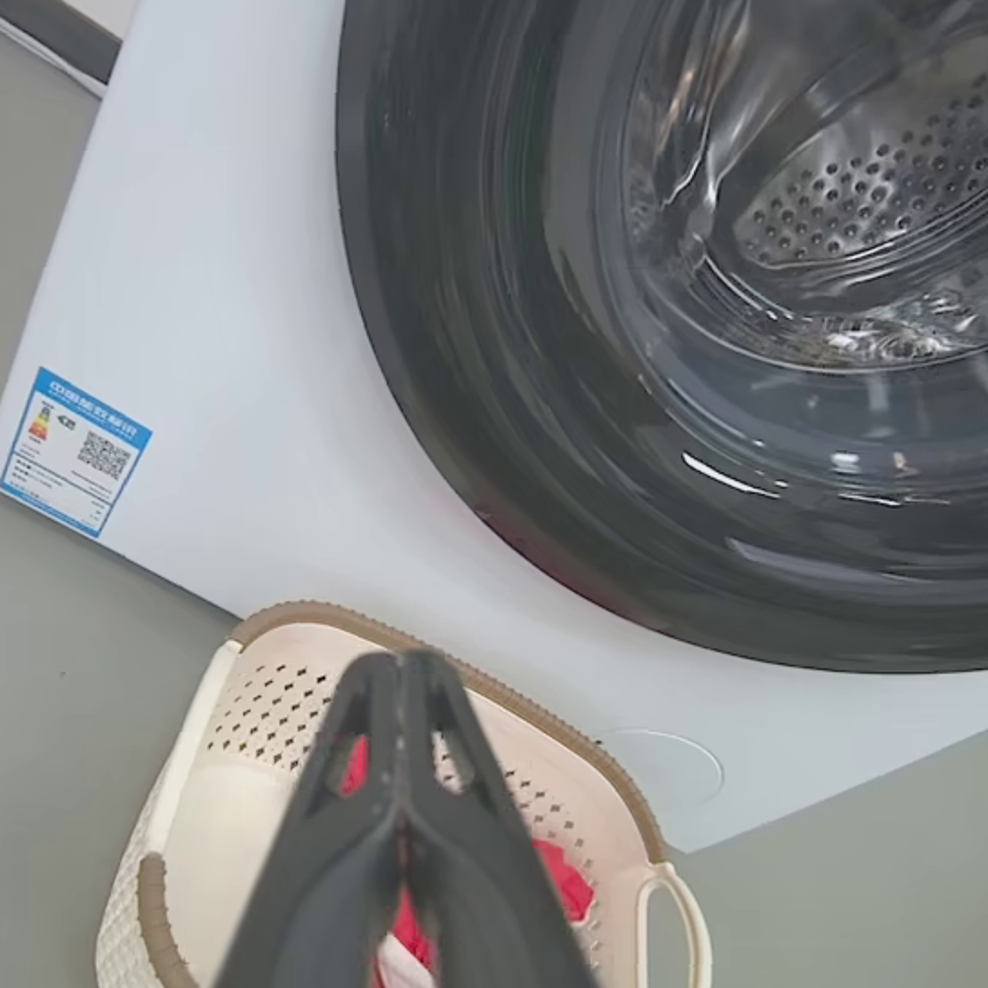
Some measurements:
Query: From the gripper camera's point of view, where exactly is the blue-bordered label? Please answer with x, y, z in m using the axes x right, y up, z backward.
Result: (-0.200, 0.060, -0.546)
